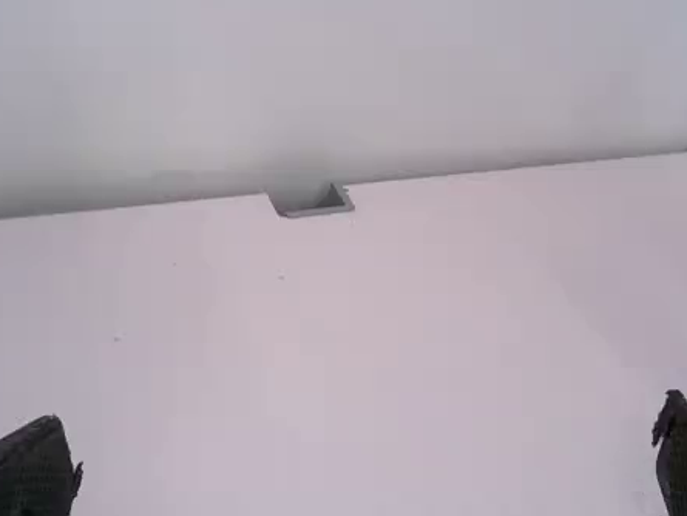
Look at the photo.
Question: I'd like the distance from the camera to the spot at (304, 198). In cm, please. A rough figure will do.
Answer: 53

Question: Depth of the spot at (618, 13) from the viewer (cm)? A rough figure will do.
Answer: 52

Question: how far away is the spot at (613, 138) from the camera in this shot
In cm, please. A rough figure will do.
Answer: 66

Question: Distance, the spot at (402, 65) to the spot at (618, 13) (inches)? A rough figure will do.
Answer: 9

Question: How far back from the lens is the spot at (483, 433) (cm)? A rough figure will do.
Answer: 37

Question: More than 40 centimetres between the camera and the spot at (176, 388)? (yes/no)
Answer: no

